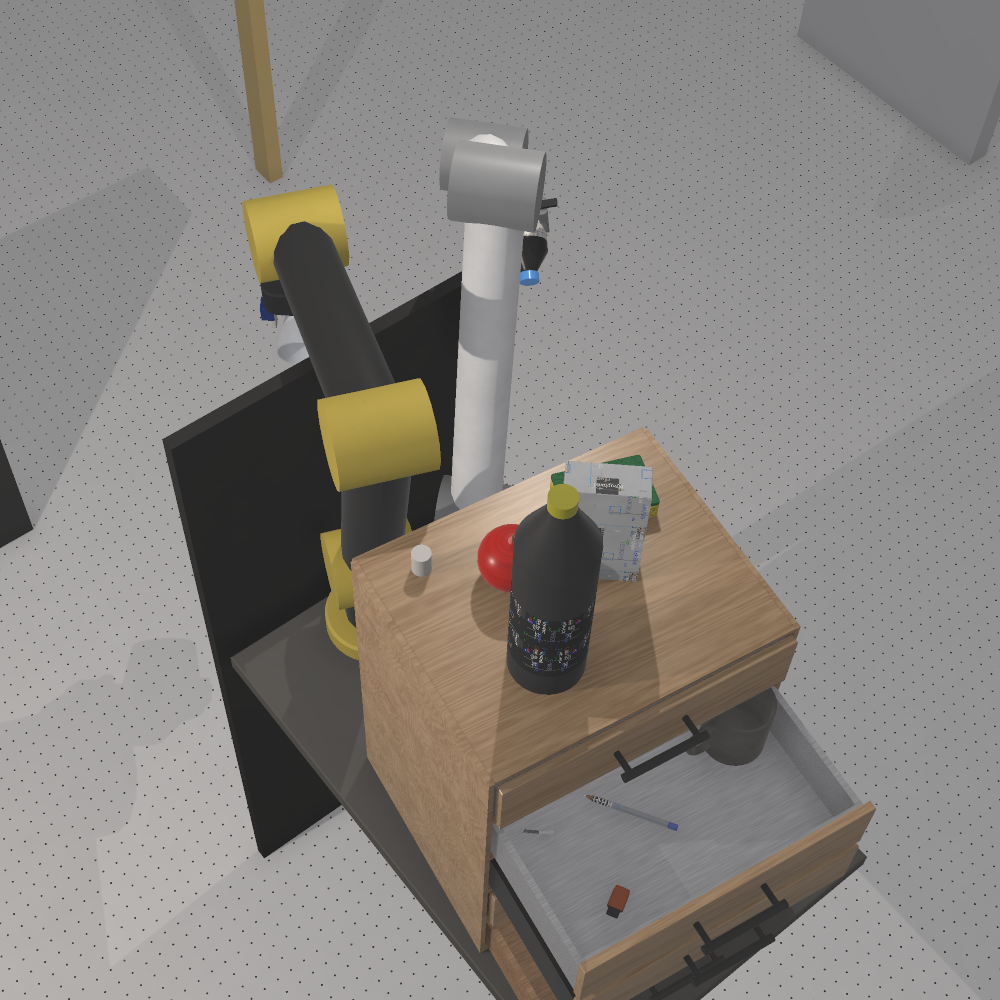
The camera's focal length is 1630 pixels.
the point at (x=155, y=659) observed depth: 3.21 m
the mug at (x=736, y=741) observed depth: 1.89 m
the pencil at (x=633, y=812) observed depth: 1.89 m
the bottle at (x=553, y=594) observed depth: 1.60 m
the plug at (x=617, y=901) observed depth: 1.83 m
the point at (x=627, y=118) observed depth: 4.15 m
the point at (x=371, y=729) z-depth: 2.16 m
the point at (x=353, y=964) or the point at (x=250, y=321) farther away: The point at (x=250, y=321)
